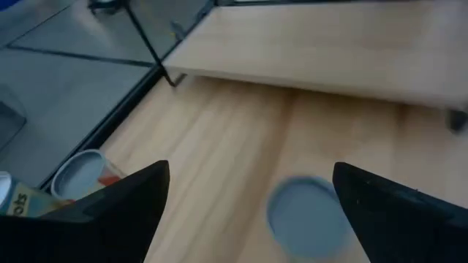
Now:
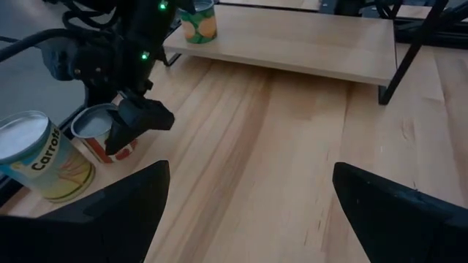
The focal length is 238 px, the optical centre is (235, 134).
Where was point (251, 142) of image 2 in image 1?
[261, 189]
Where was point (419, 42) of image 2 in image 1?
out of view
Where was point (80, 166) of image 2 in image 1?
hidden
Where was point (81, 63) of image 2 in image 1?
moved
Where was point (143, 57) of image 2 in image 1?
moved
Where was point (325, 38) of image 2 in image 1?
[364, 37]
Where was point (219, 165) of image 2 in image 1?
[219, 222]
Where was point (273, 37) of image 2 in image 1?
[295, 43]
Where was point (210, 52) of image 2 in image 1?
[217, 69]
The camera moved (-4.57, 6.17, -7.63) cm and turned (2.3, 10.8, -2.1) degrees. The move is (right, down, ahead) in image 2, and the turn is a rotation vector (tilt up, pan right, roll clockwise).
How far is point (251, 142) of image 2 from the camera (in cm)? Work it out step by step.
Same point in image 1: (261, 189)
Lens distortion: small
Corrected for the turn = (261, 189) rotated by (-2.3, -10.8, 2.1) degrees = (214, 199)
Disparity in y = 199 − 142 = 57 px
Pixels from centre = 199 − 134 = 65 px
Depth = (focal length × move down − pixels from centre × move ahead) / disparity = (238 × 6.17 − 65 × (-7.63)) / 57 = (1468.46 − (-495.95)) / 57 = 1964.41 / 57 = 34.5 cm
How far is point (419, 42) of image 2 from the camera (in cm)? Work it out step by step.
Same point in image 1: out of view, so can't triangulate
Estimated depth ≈ 28.5 cm
